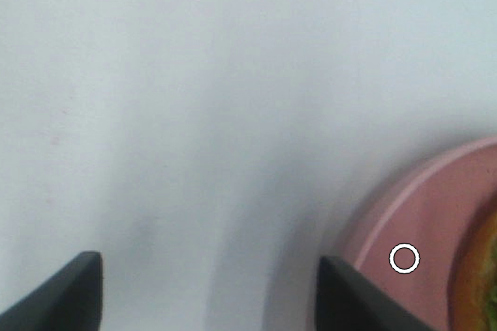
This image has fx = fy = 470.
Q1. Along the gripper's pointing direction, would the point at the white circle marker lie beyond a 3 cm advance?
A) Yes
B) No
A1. A

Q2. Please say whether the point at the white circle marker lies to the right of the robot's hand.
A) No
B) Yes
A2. B

